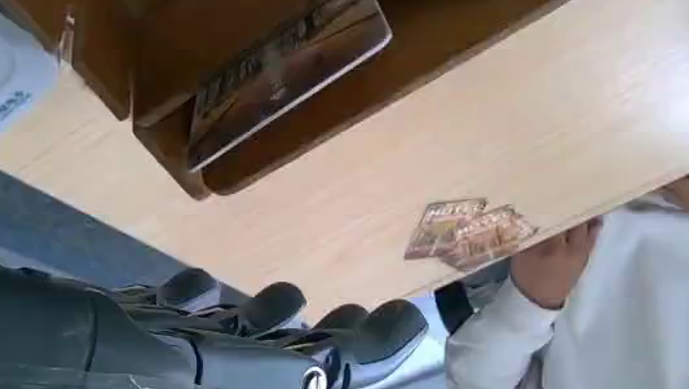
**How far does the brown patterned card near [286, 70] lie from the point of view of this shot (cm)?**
Depth: 12.9 centimeters.

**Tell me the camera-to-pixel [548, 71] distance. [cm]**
37.4 centimeters.

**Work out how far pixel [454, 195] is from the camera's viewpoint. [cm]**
Somewhere near 47.2 centimeters.

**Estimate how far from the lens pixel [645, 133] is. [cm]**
Looks like 46.5 centimeters.

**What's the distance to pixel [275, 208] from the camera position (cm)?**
42.0 centimeters.

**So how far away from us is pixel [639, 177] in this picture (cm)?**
Approximately 52.4 centimeters.

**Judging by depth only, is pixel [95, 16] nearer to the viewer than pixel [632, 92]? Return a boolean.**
true

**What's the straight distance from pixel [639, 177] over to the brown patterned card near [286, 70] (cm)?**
Close to 47.8 centimeters.

